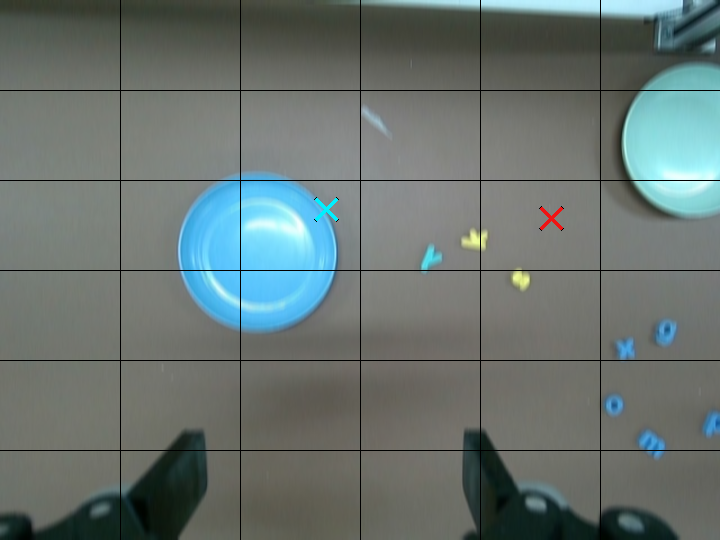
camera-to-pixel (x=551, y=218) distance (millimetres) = 592
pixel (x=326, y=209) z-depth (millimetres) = 576
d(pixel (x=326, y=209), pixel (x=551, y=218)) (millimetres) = 305
